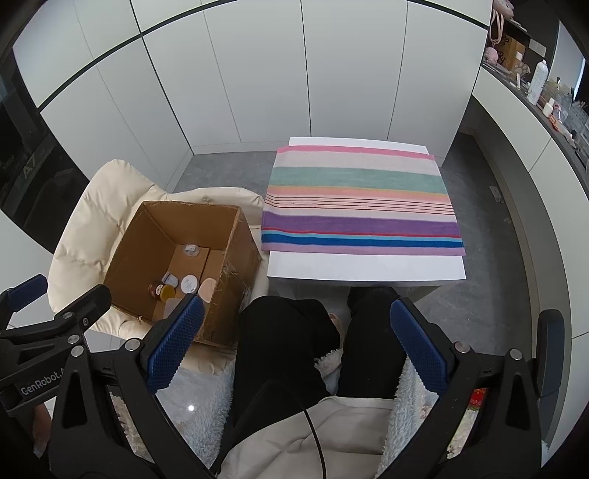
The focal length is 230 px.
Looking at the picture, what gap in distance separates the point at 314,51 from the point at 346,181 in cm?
72.3

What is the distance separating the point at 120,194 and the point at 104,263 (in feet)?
0.698

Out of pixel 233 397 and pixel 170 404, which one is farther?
pixel 170 404

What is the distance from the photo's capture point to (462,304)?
855 millimetres

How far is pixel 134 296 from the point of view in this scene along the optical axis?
1.486 feet

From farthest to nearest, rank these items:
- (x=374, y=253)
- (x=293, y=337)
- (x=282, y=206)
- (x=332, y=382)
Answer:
(x=282, y=206)
(x=374, y=253)
(x=332, y=382)
(x=293, y=337)

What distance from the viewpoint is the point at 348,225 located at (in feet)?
1.977

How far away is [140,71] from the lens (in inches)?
31.37

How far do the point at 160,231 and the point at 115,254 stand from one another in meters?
0.182

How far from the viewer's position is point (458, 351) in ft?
0.201

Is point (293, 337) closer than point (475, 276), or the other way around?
point (293, 337)

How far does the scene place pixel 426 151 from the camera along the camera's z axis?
2.424ft

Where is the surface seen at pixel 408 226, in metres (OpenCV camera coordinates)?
(0.319, -0.018, 0.586)

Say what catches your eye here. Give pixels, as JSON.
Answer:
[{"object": "fluffy white coat", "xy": [402, 416]}]

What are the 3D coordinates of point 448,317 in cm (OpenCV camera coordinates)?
(72.4, 40.1, 84.0)

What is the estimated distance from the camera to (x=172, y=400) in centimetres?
69.4

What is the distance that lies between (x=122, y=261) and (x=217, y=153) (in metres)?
1.284

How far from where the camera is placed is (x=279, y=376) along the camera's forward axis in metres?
0.323
